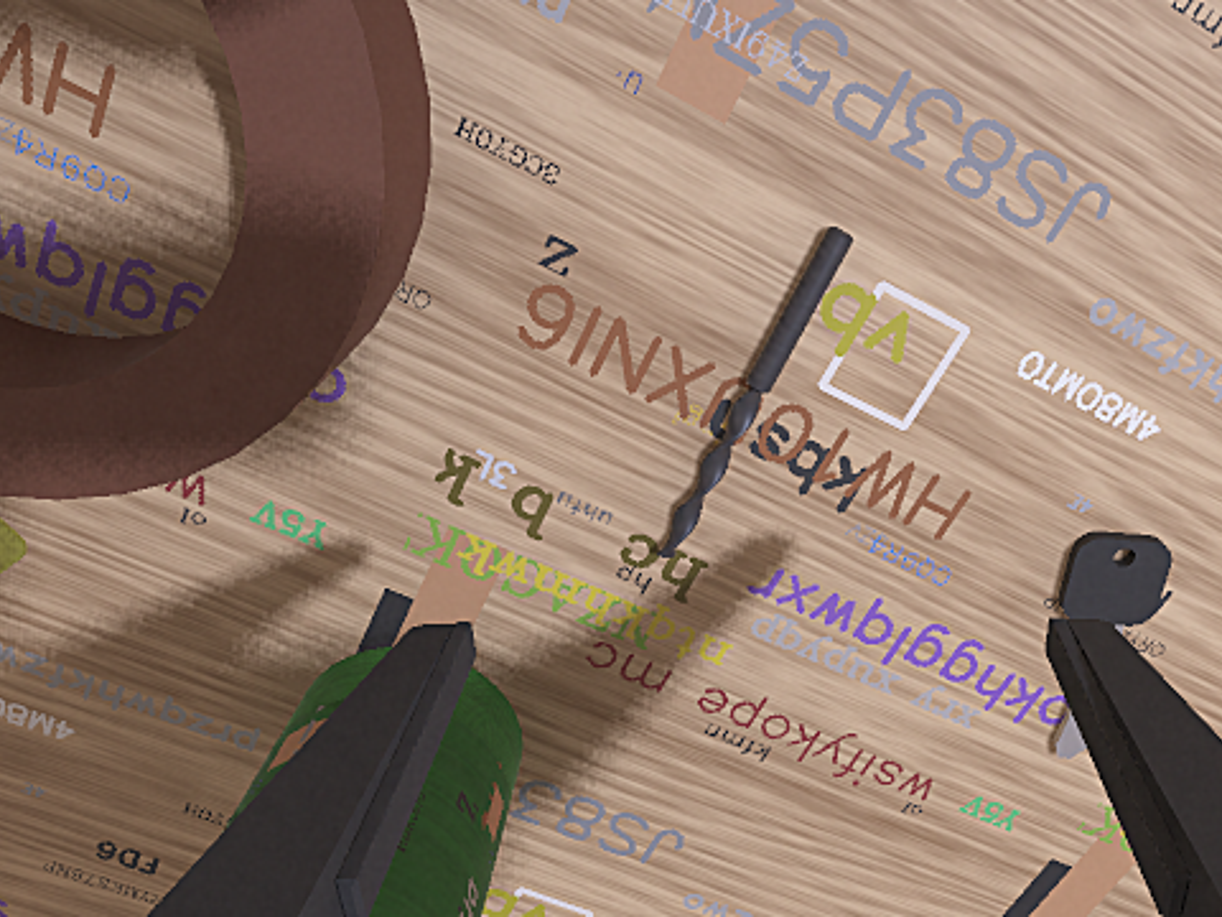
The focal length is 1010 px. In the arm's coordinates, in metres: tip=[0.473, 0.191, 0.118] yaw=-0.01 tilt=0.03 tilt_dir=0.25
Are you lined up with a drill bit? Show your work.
Drill bit: pixel (762, 378)
Going straight down, the gripper lands at: (746, 430)
Gap right in the picture ≈ 0.002 m
Gap up in the picture ≈ 0.011 m
Picture right, in the arm's axes = (cos(yaw), sin(yaw)) = (cos(-0.01), sin(-0.01)) = (1.000, -0.010)
Picture up, in the arm's axes = (-sin(yaw), cos(yaw)) = (0.010, 1.000)
Move = gap right × picture right + gap up × picture up = 0.002 × (1.000, -0.010) + 0.011 × (0.010, 1.000) = (0.002, 0.011) m
Goal = tip + move = (0.473, 0.191) + (0.002, 0.011) = (0.475, 0.202) m
Distance to move = √(0.002² + 0.011²) = 0.011 m
Lined up (within 0.02 m)? 0.011 < 0.02, so yes
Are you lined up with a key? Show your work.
Key: pixel (1111, 594)
Going straight down, the gripper lands at: (746, 430)
Gap right in the picture ≈ 0.067 m
Gap up in the picture ≈ -0.034 m
Picture right, in the arm's axes = (cos(yaw), sin(yaw)) = (cos(-0.01), sin(-0.01)) = (1.000, -0.010)
Picture up, in the arm's axes = (-sin(yaw), cos(yaw)) = (0.010, 1.000)
Move = gap right × picture right + gap up × picture up = 0.067 × (1.000, -0.010) + (-0.034) × (0.010, 1.000) = (0.067, -0.035) m
Goal = tip + move = (0.473, 0.191) + (0.067, -0.035) = (0.540, 0.156) m
Distance to move = √(0.067² + (-0.035)²) = 0.076 m
Lined up (within 0.02 m)? 0.076 ≥ 0.02, so no
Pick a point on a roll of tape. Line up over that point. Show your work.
Roll of tape: pixel (271, 304)
Going straight down, the gripper lands at: (746, 430)
Gap right in the picture ≈ -0.066 m
Gap up in the picture ≈ 0.030 m
Picture right, in the arm's axes = (cos(yaw), sin(yaw)) = (cos(-0.01), sin(-0.01)) = (1.000, -0.010)
Picture up, in the arm's axes = (-sin(yaw), cos(yaw)) = (0.010, 1.000)
Move = gap right × picture right + gap up × picture up = -0.066 × (1.000, -0.010) + 0.030 × (0.010, 1.000) = (-0.066, 0.031) m
Goal = tip + move = (0.473, 0.191) + (-0.066, 0.031) = (0.407, 0.222) m
Distance to move = √((-0.066)² + 0.031²) = 0.073 m
Already lined up (within 0.02 m)? 0.073 ≥ 0.02, so no
